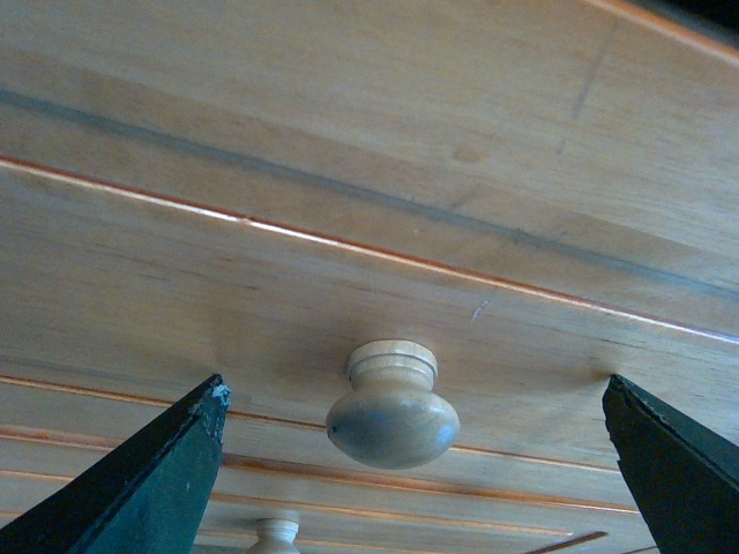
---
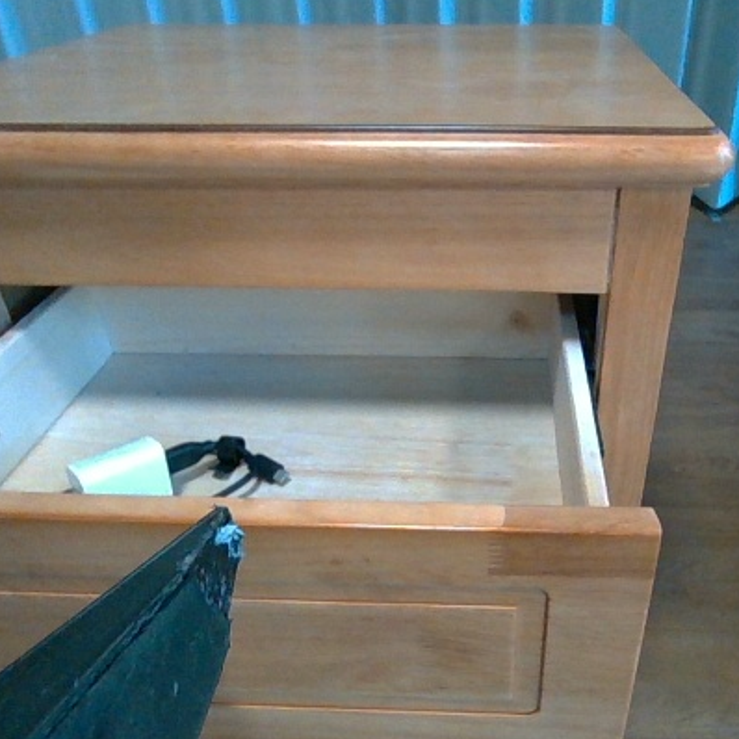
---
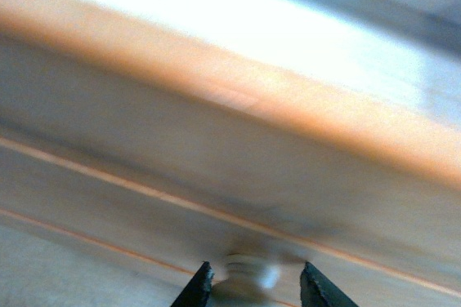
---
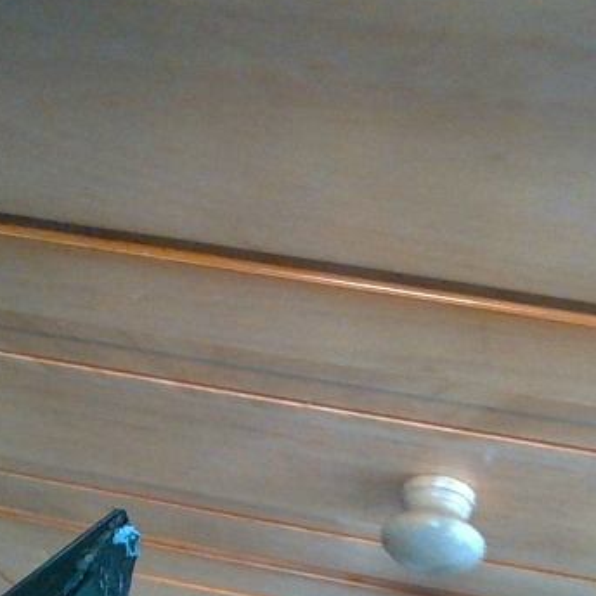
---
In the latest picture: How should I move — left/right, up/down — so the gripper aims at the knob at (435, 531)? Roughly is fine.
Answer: right: 1 centimeter, then down: 4 centimeters
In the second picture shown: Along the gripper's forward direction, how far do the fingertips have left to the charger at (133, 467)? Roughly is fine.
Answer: 24 centimeters
